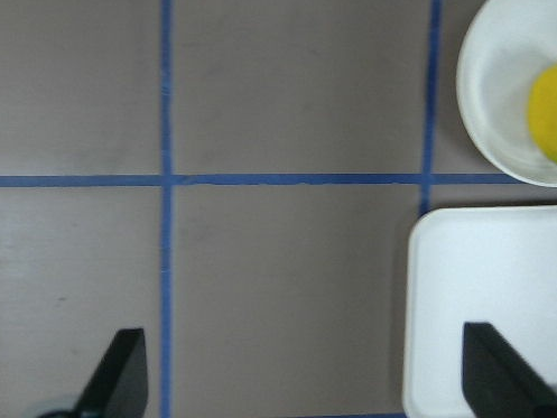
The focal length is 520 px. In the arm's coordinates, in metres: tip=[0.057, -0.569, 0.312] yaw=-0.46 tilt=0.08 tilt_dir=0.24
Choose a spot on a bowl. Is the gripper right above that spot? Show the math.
Bowl: pixel (555, 9)
Spot straight below the gripper: (255, 192)
Offset right in the picture ≈ 0.271 m
Offset up in the picture ≈ 0.160 m
Picture right, in the arm's axes = (cos(yaw), sin(yaw)) = (cos(-0.46), sin(-0.46)) = (0.896, -0.444)
Picture up, in the arm's axes = (-sin(yaw), cos(yaw)) = (0.444, 0.896)
Move = offset right × picture right + offset up × picture up = 0.271 × (0.896, -0.444) + 0.160 × (0.444, 0.896) = (0.314, 0.023) m
Target = tip + move = (0.057, -0.569) + (0.314, 0.023) = (0.371, -0.546) m
Distance to move = √(0.314² + 0.023²) = 0.315 m
Lined up (within 0.02 m)? 0.315 ≥ 0.02, so no
